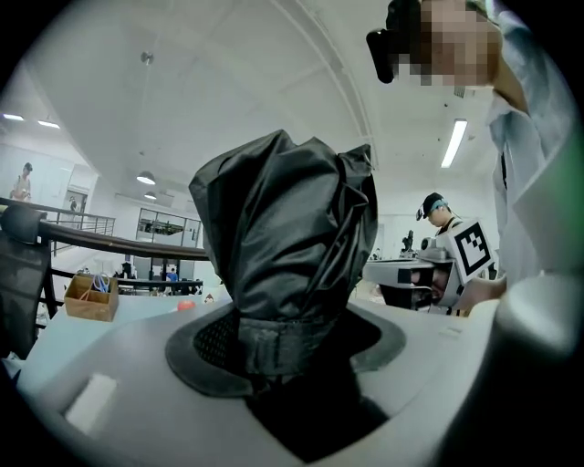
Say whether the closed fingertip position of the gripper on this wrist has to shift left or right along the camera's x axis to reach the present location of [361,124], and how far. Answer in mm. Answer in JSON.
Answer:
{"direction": "right", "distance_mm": 1381}

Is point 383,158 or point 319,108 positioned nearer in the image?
point 319,108

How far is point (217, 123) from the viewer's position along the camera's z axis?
2423mm

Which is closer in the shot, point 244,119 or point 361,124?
point 361,124

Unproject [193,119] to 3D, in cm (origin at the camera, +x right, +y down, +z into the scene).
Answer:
(-205.6, -242.8, 218.7)

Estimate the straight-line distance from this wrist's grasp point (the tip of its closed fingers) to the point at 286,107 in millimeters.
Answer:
3103

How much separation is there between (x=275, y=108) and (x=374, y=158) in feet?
8.301

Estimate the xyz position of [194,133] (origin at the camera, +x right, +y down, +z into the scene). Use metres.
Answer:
(-2.255, -2.355, 2.569)

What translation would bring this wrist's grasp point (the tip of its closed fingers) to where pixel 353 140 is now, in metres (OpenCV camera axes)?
(1.512, -2.109, 2.558)

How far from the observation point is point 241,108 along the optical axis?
2111mm

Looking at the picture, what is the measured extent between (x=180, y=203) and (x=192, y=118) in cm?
427.0

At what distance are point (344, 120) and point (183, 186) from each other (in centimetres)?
624.6

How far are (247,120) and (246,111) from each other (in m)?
0.236

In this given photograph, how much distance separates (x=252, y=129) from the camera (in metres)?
2.697

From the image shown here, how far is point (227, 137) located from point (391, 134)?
3.676 meters

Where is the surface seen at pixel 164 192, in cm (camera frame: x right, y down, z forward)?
(-507.9, -154.1, 448.7)

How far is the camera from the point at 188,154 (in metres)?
3.242

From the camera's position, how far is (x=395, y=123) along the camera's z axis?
177.9 centimetres

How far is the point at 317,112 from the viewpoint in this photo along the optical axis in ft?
7.052

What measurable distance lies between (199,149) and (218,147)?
23.39 inches

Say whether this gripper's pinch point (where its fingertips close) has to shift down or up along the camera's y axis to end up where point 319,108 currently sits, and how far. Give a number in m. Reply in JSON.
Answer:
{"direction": "up", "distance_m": 2.332}

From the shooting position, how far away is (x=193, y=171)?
160.59 inches

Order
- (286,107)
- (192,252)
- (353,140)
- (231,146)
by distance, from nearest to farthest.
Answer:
(192,252) → (286,107) → (353,140) → (231,146)

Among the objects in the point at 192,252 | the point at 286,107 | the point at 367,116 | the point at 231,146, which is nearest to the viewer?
the point at 192,252

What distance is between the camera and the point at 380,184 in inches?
130.51

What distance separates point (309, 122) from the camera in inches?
94.69

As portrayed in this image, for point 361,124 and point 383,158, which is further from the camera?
point 383,158
